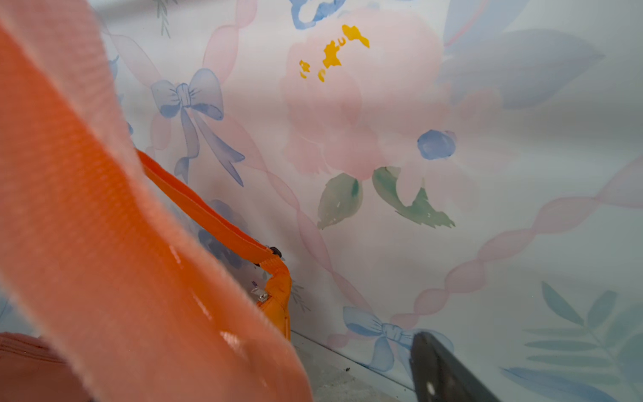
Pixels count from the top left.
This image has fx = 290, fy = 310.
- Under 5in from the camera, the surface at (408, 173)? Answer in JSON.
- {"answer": false}
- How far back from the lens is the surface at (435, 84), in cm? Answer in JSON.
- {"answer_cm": 23.9}
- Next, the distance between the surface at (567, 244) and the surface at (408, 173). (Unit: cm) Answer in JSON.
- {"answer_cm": 13.5}
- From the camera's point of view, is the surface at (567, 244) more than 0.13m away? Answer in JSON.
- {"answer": true}
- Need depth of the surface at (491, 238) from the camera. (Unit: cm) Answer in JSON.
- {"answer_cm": 28.0}
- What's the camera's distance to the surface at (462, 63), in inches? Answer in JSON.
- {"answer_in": 8.8}
